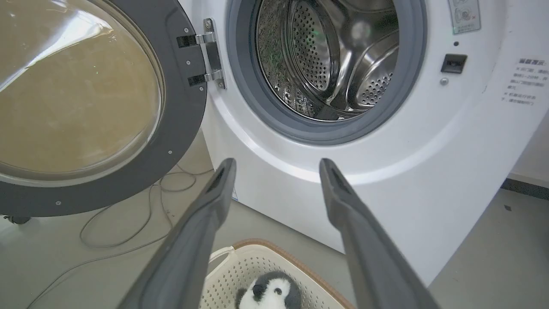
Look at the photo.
Out of the surface at [158, 222] and the washing machine at [429, 150], which is closer in?
1) the surface at [158, 222]
2) the washing machine at [429, 150]
2) the washing machine at [429, 150]
What's the camera depth reading for the surface at [330, 37]?
1) 25.8 inches
2) 47.5 inches
3) 14.0 inches
1) 25.8 inches
Estimate the camera's range to the surface at [77, 244].
1) 53.6 inches
2) 114.5 inches
3) 11.7 inches
4) 25.1 inches
4) 25.1 inches
In three-dimensional space, how far apart are the surface at [174, 93] and the washing machine at [429, 150]?
1) 9.6 inches
2) 5.1 inches
3) 17.8 inches
4) 2.8 inches
3) 17.8 inches
Estimate the camera's range to the surface at [229, 19].
1) 32.2 inches
2) 15.4 inches
3) 7.3 inches
4) 3.5 inches
2) 15.4 inches
what is distance of the surface at [204, 157] to the camera
1) 39.6 inches
2) 129.7 inches
3) 21.9 inches
4) 71.7 inches
1) 39.6 inches
i need the depth for the surface at [174, 93]
1) 16.4 inches
2) 25.8 inches
1) 16.4 inches
How far is the surface at [297, 56] from me, looking through this camera?
1) 42.4 inches
2) 20.2 inches
3) 29.3 inches
3) 29.3 inches
